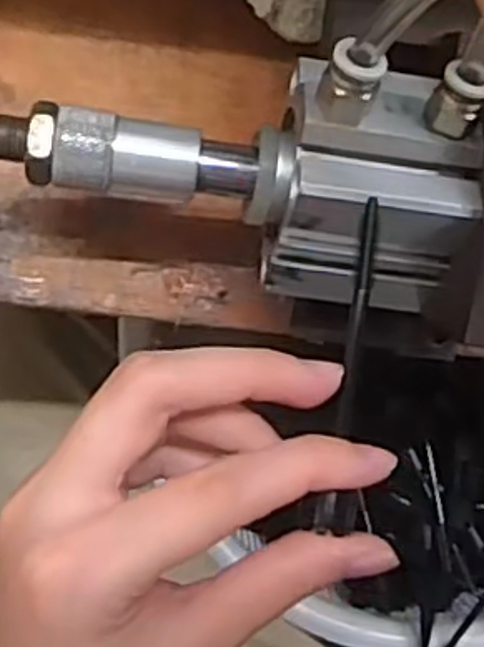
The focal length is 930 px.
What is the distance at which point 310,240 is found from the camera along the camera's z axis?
0.881 ft

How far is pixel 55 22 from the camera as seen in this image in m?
0.336

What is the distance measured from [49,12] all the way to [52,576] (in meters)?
0.213

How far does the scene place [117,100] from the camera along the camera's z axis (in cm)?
33.6

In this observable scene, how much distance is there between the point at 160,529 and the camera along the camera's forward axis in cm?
21.5

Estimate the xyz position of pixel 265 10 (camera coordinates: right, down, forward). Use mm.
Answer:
(8, -109, 325)

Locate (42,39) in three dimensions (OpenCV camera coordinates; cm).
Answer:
(-7.2, -10.3, 33.5)

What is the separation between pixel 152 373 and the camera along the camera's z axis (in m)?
0.223

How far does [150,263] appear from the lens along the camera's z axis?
33.6cm

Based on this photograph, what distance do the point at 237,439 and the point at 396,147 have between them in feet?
0.296

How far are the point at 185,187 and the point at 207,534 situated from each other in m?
0.103

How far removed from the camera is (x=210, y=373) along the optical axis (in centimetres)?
22.8

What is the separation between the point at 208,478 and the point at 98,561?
0.031 m

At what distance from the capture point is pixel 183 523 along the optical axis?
216 millimetres

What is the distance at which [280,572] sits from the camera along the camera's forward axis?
0.235m

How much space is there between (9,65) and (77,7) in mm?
33

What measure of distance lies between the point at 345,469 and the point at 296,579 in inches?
1.26

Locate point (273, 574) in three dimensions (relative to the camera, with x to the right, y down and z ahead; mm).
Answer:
(8, 63, 235)
